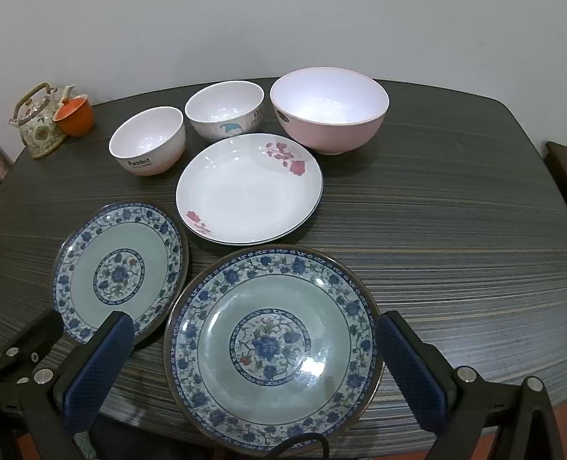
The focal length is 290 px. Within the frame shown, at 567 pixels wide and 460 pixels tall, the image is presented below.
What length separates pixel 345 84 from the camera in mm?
368

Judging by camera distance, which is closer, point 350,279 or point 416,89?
point 350,279

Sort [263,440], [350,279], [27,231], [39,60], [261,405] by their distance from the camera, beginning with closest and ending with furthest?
[263,440]
[261,405]
[350,279]
[27,231]
[39,60]

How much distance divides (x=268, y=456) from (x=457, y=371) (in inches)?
7.32

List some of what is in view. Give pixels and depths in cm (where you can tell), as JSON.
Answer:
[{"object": "larger pink bowl", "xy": [328, 116]}, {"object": "white bowl", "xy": [224, 108], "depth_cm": 41.4}]

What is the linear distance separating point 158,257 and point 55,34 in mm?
587

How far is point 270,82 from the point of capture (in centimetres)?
50.2

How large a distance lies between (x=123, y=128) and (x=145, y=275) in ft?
0.765

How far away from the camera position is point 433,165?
362 mm

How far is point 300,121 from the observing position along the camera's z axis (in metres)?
0.299

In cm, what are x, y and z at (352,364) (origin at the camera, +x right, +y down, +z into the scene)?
(6.1, 11.5, 22.4)

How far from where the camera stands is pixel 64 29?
36.4 centimetres

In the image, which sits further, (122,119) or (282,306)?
(122,119)

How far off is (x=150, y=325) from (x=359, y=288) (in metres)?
0.198

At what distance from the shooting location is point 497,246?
286 millimetres

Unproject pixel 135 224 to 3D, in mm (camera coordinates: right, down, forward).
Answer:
(-181, -7, 321)

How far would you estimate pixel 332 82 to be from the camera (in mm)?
372

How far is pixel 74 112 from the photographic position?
415mm
